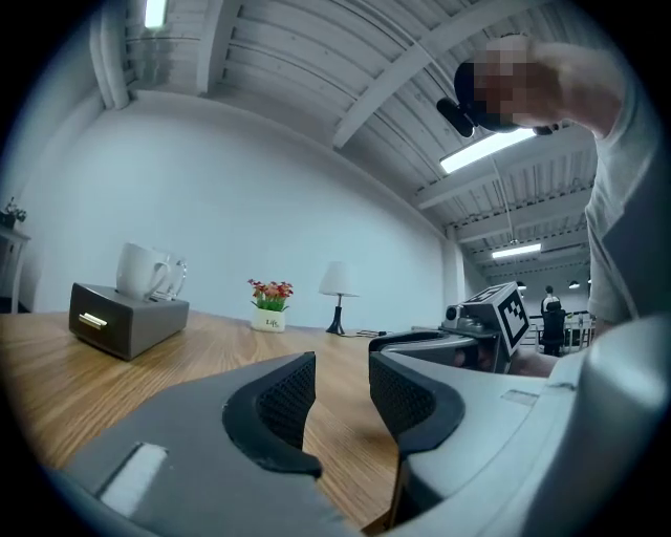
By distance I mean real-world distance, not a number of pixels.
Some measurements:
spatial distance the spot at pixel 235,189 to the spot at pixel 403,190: 241 centimetres.
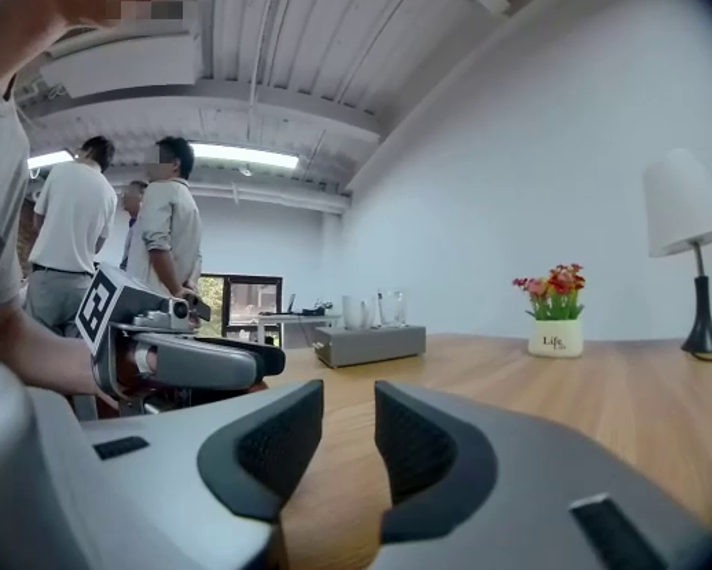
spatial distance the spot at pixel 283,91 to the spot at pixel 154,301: 257 centimetres.
